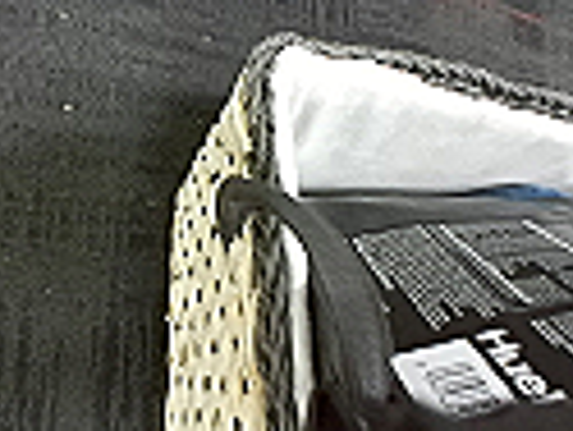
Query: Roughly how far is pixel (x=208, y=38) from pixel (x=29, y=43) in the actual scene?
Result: Looks like 15.6 cm.
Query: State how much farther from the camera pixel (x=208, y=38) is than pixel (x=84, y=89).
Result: Roughly 5.5 cm farther from the camera.
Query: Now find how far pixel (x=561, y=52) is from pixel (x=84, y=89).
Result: 72.9 cm or so.
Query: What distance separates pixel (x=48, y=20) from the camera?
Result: Somewhere near 34.1 cm.
